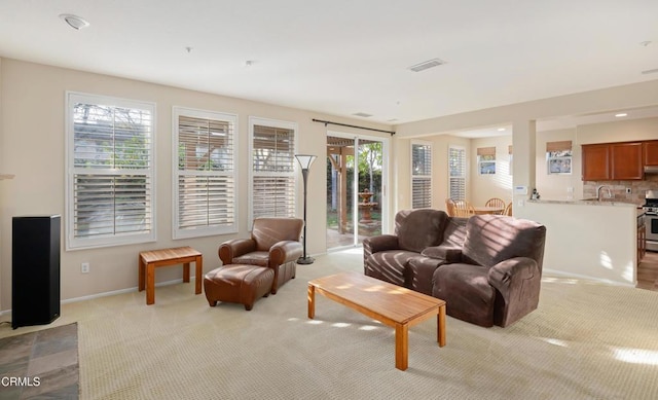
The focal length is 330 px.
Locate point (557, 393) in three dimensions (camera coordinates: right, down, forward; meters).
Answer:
(1.45, 1.22, 2.12)

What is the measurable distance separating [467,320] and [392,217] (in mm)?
4152

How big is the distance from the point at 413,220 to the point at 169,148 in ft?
11.1

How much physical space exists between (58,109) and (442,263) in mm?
4499

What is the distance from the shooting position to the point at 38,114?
3537 mm

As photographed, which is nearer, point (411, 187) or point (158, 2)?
point (158, 2)

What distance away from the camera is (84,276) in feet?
12.6

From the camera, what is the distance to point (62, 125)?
144 inches

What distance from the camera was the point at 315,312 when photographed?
3.40 meters

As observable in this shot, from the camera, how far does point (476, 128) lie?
588 centimetres

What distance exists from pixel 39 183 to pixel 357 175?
4.89m

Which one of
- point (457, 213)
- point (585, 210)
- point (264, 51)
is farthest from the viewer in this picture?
point (457, 213)

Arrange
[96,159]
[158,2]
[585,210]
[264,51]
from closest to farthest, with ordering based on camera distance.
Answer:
[158,2] → [264,51] → [96,159] → [585,210]

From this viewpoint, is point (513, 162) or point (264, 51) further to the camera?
point (513, 162)

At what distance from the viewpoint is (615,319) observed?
3256 mm

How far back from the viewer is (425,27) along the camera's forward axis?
2.73 meters

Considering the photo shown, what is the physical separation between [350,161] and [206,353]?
4.75m

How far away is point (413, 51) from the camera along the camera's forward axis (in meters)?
3.26

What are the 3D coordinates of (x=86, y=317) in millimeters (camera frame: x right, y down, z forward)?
(-2428, 1175, 3355)

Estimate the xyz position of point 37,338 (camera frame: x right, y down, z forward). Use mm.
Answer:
(-2521, 1200, 2895)

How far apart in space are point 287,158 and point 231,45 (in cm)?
259

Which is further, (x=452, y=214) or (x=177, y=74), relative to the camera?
(x=452, y=214)

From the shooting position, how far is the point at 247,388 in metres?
2.19
